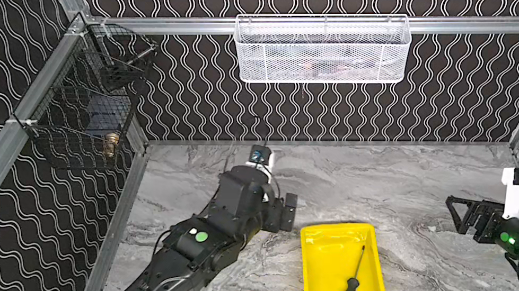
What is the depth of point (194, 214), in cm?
58.8
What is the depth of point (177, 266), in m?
0.495
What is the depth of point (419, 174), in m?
1.159
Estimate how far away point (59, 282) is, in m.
0.872
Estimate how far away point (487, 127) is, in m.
1.227
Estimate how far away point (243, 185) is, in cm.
54.3
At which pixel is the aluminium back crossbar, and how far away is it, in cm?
(93, 24), 92.9 cm
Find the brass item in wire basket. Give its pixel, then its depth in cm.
(109, 143), 83.6 cm
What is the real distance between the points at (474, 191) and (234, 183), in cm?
80.4
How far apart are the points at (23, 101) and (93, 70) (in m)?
0.284
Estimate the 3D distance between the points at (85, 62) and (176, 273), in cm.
76.4
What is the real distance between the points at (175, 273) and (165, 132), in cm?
86.2
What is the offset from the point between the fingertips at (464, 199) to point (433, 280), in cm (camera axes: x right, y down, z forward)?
-0.5, 20.1, 17.1
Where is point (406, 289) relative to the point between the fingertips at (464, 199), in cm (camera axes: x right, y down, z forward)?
-7.5, 21.7, 15.5
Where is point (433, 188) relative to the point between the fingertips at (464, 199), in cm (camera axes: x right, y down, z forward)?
5.2, -2.1, 35.3
